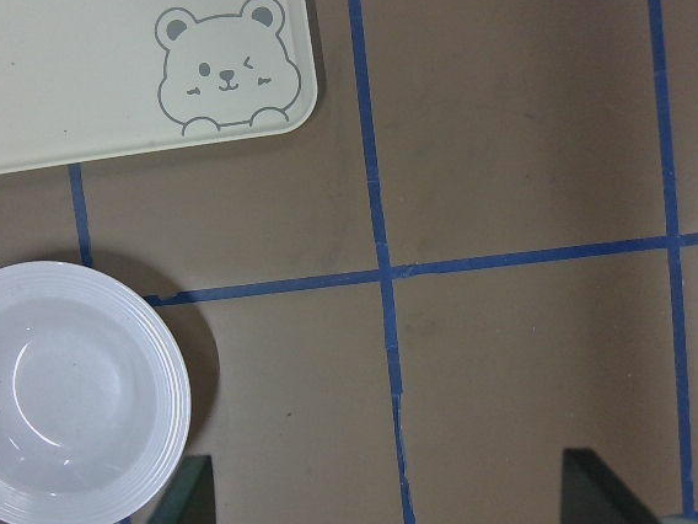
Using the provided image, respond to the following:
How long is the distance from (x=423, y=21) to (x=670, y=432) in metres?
0.401

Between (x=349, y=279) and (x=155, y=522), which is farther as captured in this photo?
(x=349, y=279)

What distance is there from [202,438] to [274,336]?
11.0 cm

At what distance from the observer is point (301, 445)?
1.614 feet

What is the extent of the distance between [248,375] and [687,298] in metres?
0.372

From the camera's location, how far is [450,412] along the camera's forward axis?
48.8 cm

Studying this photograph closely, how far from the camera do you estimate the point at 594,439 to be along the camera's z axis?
19.30 inches

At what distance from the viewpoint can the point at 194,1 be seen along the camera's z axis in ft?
1.481

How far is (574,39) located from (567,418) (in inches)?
12.27

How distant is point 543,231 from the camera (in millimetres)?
472

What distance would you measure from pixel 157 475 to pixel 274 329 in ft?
0.497

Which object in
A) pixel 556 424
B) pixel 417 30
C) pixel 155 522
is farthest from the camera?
pixel 556 424

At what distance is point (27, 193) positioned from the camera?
47.1 cm

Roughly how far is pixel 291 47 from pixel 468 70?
0.143 m

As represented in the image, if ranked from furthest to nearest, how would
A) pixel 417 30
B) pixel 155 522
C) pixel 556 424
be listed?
pixel 556 424 → pixel 417 30 → pixel 155 522

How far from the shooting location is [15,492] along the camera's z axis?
470mm

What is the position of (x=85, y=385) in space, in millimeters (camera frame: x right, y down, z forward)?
(-223, 105, 482)

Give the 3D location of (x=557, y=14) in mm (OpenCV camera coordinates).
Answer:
(165, -197, 454)

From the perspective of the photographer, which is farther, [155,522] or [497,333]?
[497,333]

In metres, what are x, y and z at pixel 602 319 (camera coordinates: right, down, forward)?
(0.211, 0.048, 0.479)

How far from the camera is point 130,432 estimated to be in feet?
1.570

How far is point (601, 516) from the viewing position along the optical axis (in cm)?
12.5
